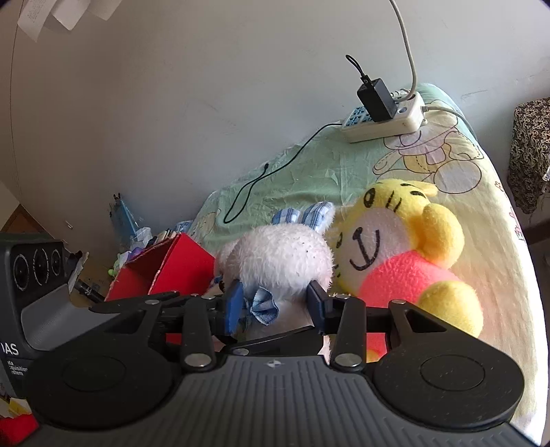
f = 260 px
Looking at this photo, is the red box @ (165, 267) farther from the camera than the white plush rabbit @ (279, 258)?
yep
If I'm looking through this camera, how far away is the yellow plush tiger @ (399, 247)? No need to be exact. Spell it out.
one hundred seventy-seven millimetres
What's the camera's distance to the point at (138, 221)? No need to be exact. Spell it out.
one thousand eighty-nine millimetres
